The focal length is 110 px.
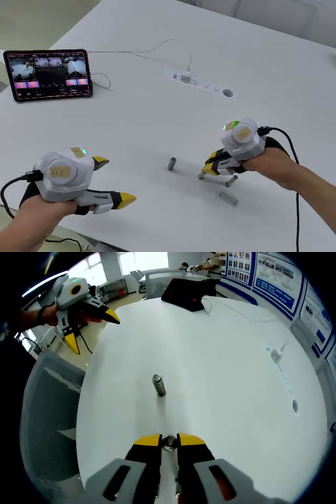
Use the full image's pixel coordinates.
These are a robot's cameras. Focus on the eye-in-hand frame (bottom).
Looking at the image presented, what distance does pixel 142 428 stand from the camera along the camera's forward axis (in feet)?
0.584

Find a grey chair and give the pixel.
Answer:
(50, 409)

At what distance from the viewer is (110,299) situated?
9.196 feet

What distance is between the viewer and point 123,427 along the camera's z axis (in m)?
0.180

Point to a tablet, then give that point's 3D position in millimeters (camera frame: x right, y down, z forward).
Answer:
[182,291], at (58, -399, 365)

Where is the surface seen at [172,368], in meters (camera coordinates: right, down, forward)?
(0.007, -0.029, 0.236)

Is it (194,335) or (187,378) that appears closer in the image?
(187,378)

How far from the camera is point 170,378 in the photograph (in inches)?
8.80

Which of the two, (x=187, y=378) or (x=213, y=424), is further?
(x=187, y=378)

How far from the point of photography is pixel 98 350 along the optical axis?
0.968ft

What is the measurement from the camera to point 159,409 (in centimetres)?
19.4

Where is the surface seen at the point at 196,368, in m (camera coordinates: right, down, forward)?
(0.057, -0.028, 0.231)

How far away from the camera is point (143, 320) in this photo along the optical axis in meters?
0.355

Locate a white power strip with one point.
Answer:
(278,365)

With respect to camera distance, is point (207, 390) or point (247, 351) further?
point (247, 351)

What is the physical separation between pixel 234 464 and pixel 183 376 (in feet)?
0.669

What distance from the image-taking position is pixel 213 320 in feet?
1.089

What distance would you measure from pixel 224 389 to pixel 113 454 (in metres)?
0.251

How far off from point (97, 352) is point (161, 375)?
0.789ft

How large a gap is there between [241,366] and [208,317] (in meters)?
0.233
